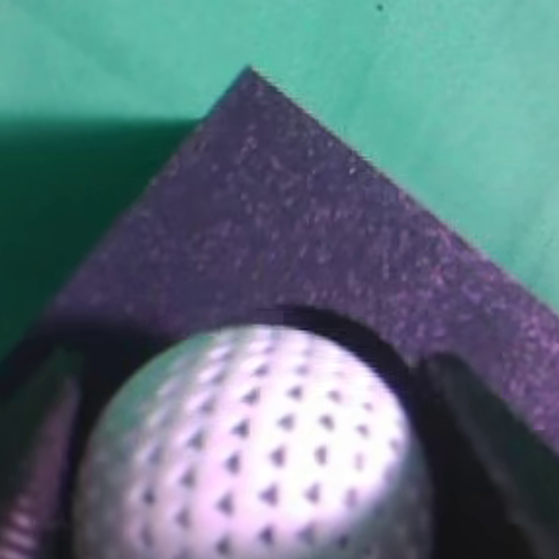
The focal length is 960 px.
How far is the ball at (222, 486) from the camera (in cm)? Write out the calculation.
Actual size ≈ 3.5 cm
Endpoints: (77, 486), (430, 486)
Apparent size = 430 − 77 = 353 px
Distance = focal length × actual size ÷ apparent size = 960 × 3.5 ÷ 353 = 9.5 cm
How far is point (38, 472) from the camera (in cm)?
8.6
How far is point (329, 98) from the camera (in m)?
0.227
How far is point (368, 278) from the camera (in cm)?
13.9
